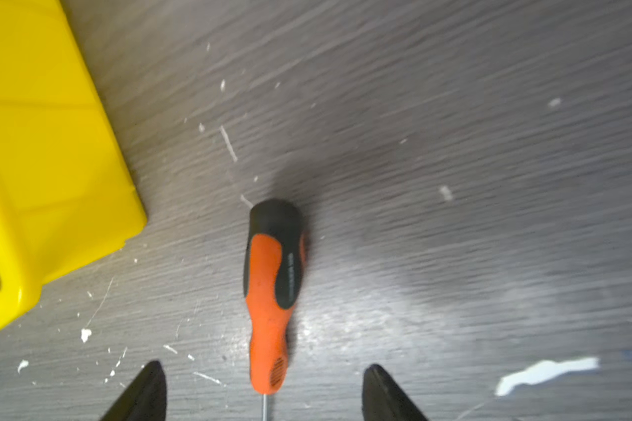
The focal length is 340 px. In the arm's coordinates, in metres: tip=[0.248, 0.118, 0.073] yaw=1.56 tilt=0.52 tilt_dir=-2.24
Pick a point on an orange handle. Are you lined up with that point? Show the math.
Orange handle: pixel (272, 301)
Spot straight below the gripper: (323, 285)
Offset right in the picture: about -0.014 m
Offset up in the picture: about 0.002 m
Picture right, in the arm's axes = (cos(yaw), sin(yaw)) = (cos(1.56), sin(1.56)) = (0.011, 1.000)
Picture up, in the arm's axes = (-sin(yaw), cos(yaw)) = (-1.000, 0.011)
Move = offset right * picture right + offset up * picture up = -0.014 * (0.011, 1.000) + 0.002 * (-1.000, 0.011) = (-0.002, -0.014) m
New position = tip + move = (0.248, 0.118) + (-0.002, -0.014) = (0.246, 0.104) m
Distance to move = sqrt((-0.002)^2 + (-0.014)^2) = 0.014 m
Lined up (within 0.02 m)? 0.014 < 0.02, so yes
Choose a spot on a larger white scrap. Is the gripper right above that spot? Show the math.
Larger white scrap: pixel (546, 373)
Spot straight below the gripper: (323, 285)
Offset right in the picture: about 0.082 m
Offset up in the picture: about -0.018 m
Picture right, in the arm's axes = (cos(yaw), sin(yaw)) = (cos(1.56), sin(1.56)) = (0.011, 1.000)
Picture up, in the arm's axes = (-sin(yaw), cos(yaw)) = (-1.000, 0.011)
Move = offset right * picture right + offset up * picture up = 0.082 * (0.011, 1.000) + (-0.018) * (-1.000, 0.011) = (0.019, 0.082) m
New position = tip + move = (0.248, 0.118) + (0.019, 0.082) = (0.267, 0.200) m
Distance to move = sqrt(0.019^2 + 0.082^2) = 0.084 m
Lined up (within 0.02 m)? 0.084 >= 0.02, so no
